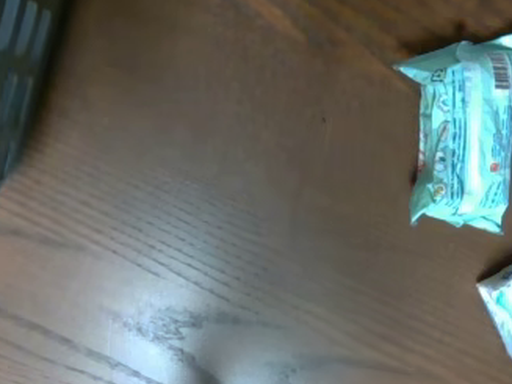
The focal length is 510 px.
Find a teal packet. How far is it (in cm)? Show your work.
Location: (462, 74)
Edge pixels: (444, 220), (460, 42)
Apparent span = √((460 − 444)² + (220 − 42)²) = 179 px
True span ≈ 10.8 cm
Depth = focal length × true span ÷ apparent span = 510 × 10.8 ÷ 179 = 30.8 cm
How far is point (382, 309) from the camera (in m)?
0.366
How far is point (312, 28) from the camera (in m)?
0.321
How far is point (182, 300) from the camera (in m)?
0.353
